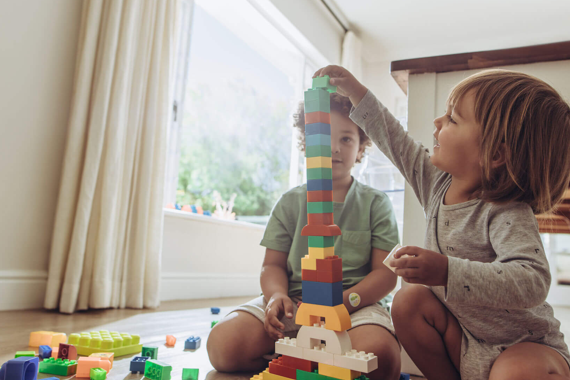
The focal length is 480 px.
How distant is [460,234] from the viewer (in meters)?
0.81

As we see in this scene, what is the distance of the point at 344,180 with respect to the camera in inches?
47.4

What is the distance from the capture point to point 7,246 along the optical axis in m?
1.74

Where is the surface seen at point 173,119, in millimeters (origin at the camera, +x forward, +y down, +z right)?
(2592, -381, -601)

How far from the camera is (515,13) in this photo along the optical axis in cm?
419

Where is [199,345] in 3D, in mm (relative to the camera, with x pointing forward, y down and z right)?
(1272, 412, -224)

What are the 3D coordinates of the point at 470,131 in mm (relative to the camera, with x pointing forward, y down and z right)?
(816, -101, 319)

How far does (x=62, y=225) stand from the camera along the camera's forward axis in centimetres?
182

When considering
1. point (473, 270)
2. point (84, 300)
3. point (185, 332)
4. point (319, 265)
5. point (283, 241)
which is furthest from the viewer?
point (84, 300)

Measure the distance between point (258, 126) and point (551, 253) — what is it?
9.77 feet

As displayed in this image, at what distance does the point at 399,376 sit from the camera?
40.3 inches

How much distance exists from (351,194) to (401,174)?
22cm

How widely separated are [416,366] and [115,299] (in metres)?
1.37

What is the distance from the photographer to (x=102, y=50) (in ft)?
6.30

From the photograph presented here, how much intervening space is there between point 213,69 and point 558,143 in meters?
2.99

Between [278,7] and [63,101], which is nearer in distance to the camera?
[63,101]

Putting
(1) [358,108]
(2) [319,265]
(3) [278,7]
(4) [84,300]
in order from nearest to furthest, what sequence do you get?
1. (2) [319,265]
2. (1) [358,108]
3. (4) [84,300]
4. (3) [278,7]

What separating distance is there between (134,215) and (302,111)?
99 centimetres

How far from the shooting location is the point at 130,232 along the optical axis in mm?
2068

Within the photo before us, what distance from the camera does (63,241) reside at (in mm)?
1817

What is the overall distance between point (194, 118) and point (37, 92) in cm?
152

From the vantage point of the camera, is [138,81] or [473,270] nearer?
[473,270]
